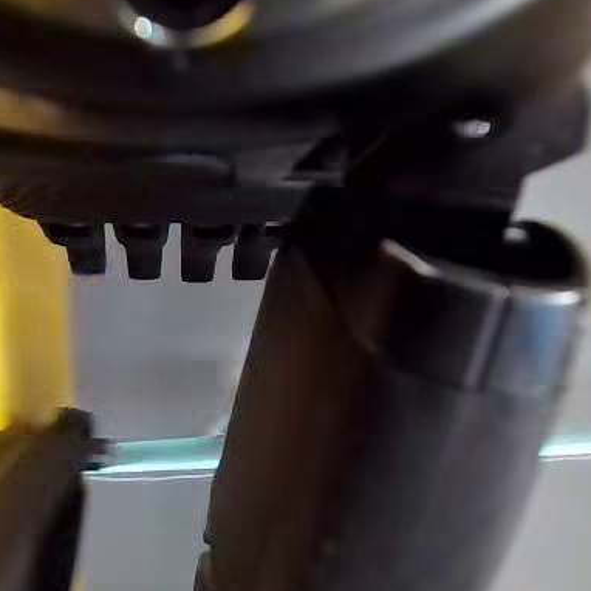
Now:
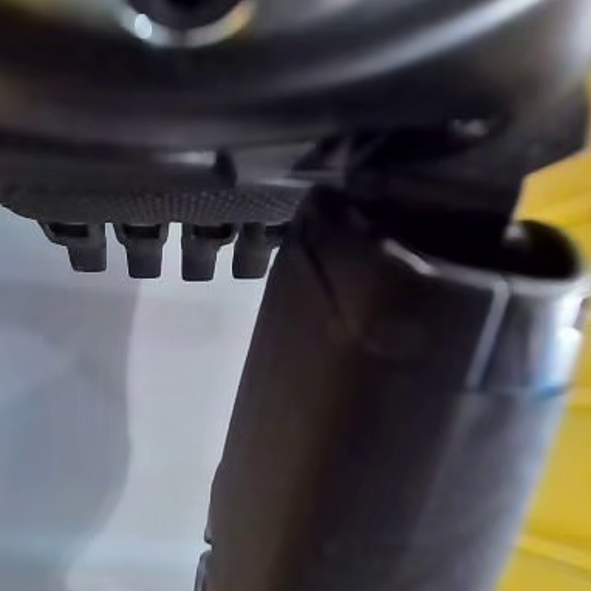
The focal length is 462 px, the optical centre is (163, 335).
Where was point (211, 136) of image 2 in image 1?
on the gripper
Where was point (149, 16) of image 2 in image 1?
moved
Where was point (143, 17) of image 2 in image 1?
moved
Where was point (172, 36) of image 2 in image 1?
moved
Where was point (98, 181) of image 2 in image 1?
on the gripper
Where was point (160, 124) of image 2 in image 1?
on the gripper
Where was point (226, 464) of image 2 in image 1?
on the gripper
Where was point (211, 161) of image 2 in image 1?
on the gripper
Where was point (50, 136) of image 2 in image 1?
on the gripper
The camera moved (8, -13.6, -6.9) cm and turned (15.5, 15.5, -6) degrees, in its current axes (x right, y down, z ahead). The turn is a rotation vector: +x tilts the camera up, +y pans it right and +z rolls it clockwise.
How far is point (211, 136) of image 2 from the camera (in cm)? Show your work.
In image 1: it moves with the camera, so can't triangulate
Depth ≈ 4.8 cm
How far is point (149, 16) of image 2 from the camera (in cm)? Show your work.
In image 1: it moved, so can't triangulate
Depth ≈ 4.2 cm
